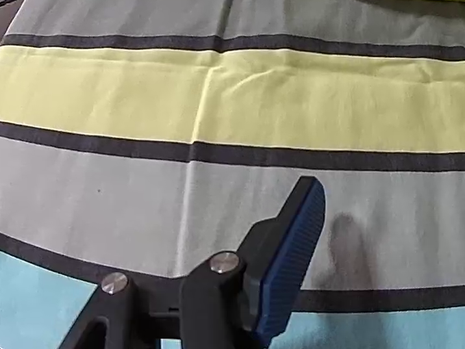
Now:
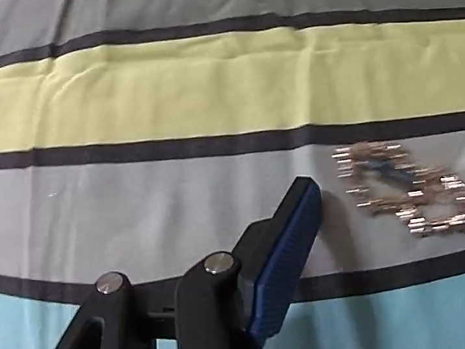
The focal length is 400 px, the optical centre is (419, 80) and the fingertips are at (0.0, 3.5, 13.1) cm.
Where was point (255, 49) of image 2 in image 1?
[448, 78]
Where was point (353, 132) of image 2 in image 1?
out of view
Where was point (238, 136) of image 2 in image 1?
[439, 155]
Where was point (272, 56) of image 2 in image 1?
[464, 86]
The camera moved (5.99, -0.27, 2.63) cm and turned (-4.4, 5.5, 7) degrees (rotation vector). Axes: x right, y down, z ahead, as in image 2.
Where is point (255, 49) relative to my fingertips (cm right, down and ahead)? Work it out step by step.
Match in image 1: (448, 78)
Lens distortion: too large to triangulate
Estimated depth ≈ 14.8 cm
Right of the camera ≈ -6.5 cm
Down from the camera ≈ -1.2 cm
Offset = (right, down, depth) − fingertips = (-6.5, -1.2, 14.8) − (0.0, 3.5, 13.1) = (-6.5, -4.7, 1.7) cm
Between the fingers? no
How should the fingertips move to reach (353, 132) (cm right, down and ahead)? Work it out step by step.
Match in image 1: out of view, so can't triangulate
Estimated depth ≈ 14.0 cm
Right of the camera = (x − centre x) × depth / focal length = (353 − 419) × 14.0 / 400 = -2.3 cm
Down from the camera = (y − centre y) × depth / focal length = (132 − 80) × 14.0 / 400 = 1.8 cm
Offset = (right, down, depth) − fingertips = (-2.3, 1.8, 14.0) − (0.0, 3.5, 13.1) = (-2.3, -1.7, 0.9) cm
Between the fingers? maybe
